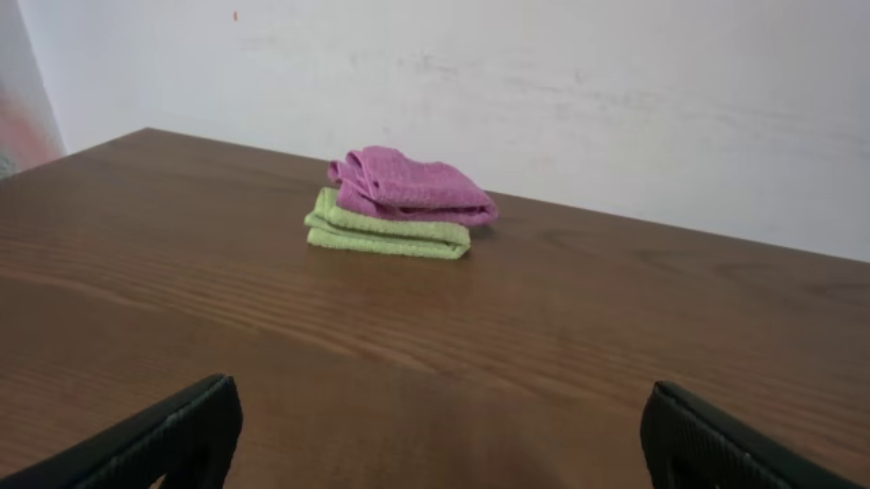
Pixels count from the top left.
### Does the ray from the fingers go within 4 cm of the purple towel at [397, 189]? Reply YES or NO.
NO

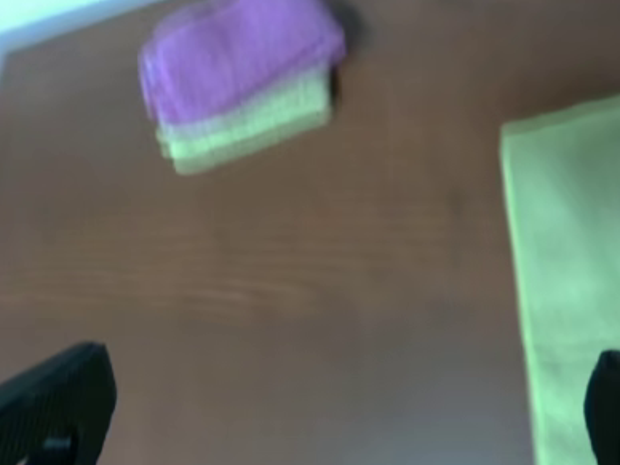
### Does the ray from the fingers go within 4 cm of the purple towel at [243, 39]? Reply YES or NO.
NO

